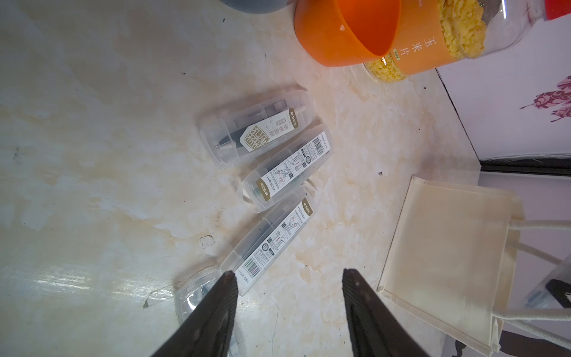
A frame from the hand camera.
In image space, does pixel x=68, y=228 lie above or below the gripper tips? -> above
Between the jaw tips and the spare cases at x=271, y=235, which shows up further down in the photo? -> the jaw tips
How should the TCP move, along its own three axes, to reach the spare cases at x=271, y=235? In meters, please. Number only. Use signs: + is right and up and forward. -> [-0.017, -0.069, 0.103]
